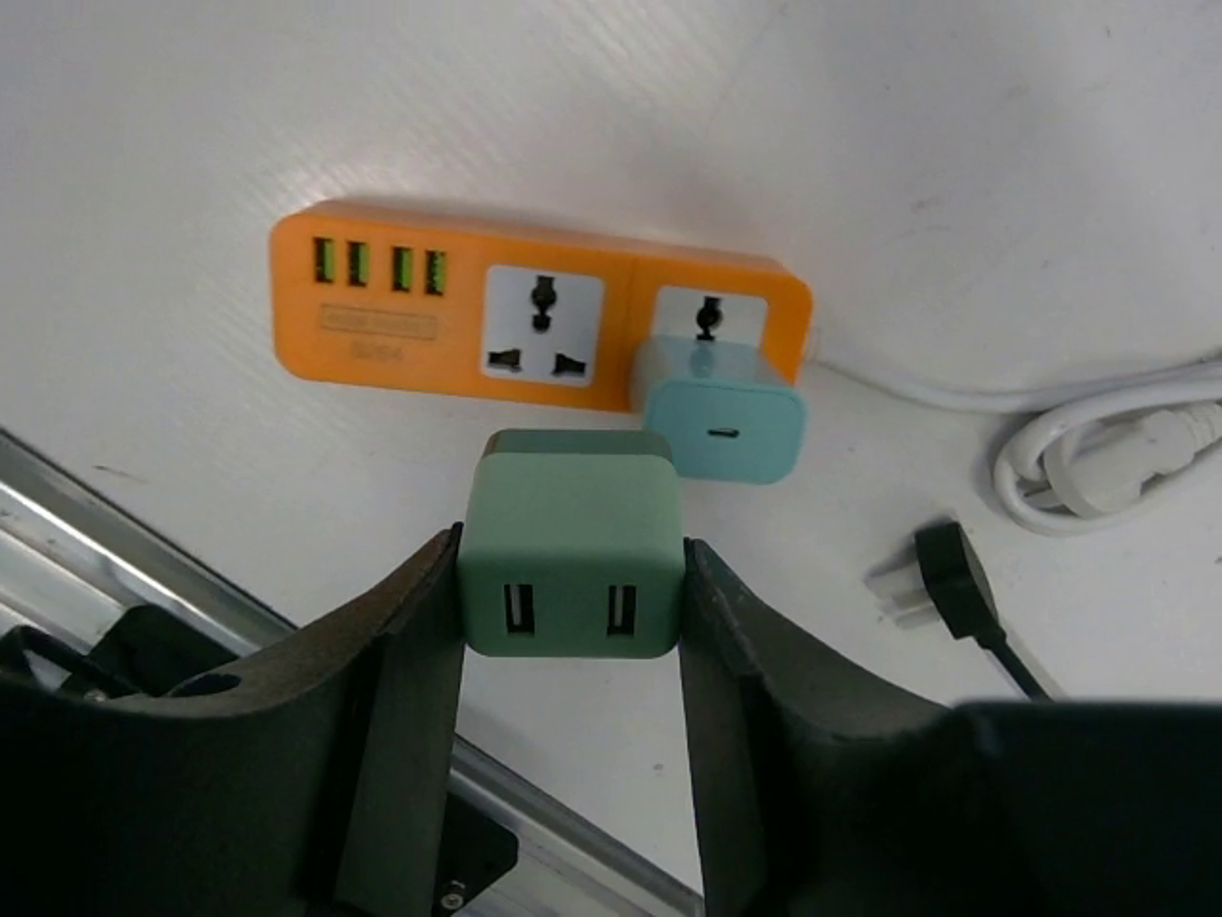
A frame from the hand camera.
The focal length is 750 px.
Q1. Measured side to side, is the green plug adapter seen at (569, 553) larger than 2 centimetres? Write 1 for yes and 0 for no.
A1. 1

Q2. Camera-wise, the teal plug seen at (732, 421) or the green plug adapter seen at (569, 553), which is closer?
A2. the green plug adapter

